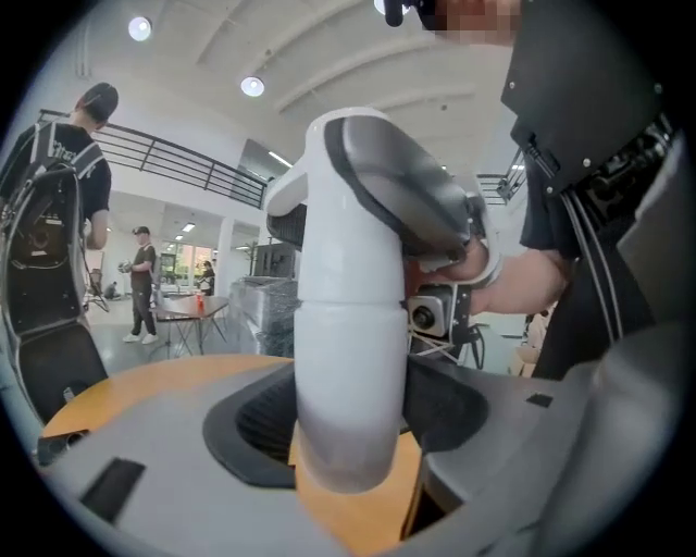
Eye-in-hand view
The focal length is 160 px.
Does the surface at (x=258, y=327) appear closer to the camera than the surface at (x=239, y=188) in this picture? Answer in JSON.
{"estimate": true}

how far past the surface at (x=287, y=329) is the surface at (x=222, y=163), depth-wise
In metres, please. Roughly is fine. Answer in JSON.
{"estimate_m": 1.9}

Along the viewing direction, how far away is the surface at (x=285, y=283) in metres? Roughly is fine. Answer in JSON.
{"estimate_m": 1.5}

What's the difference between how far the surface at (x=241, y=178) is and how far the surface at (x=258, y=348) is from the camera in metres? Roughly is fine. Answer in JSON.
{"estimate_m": 2.9}

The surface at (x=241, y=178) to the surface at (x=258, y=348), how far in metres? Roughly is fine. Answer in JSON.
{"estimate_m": 5.3}

